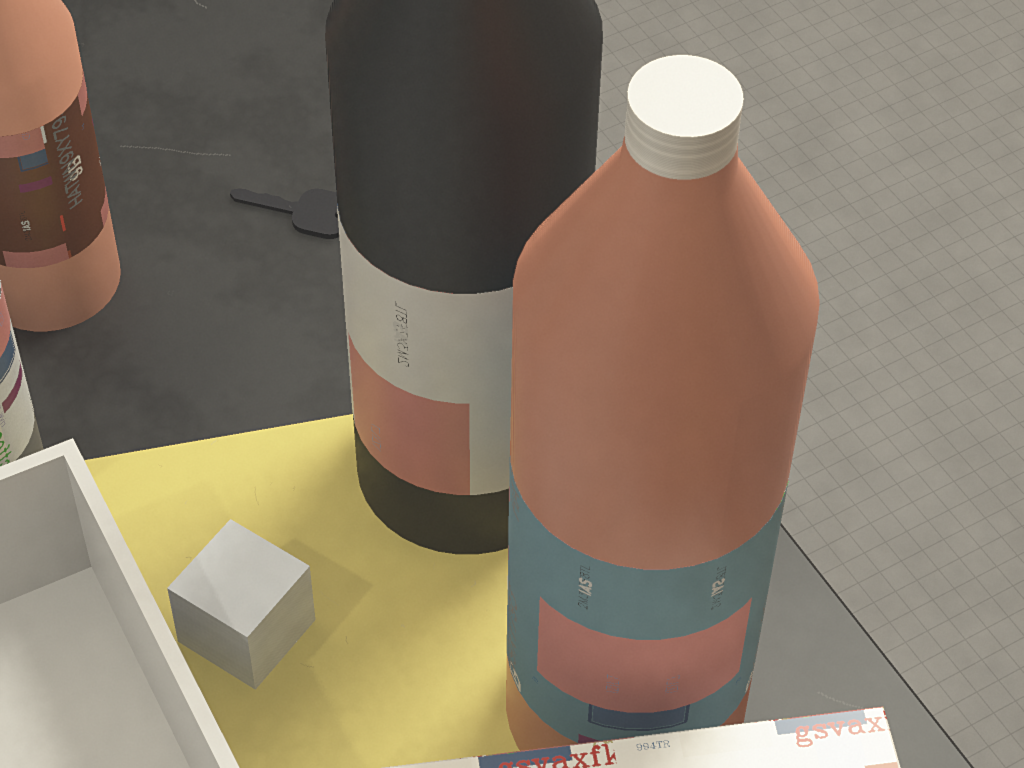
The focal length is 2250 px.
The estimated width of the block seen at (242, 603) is 5cm.
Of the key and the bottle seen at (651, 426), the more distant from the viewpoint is the key.
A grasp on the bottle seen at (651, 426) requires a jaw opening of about 8cm.
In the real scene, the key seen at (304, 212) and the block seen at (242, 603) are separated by 22cm, point to point.
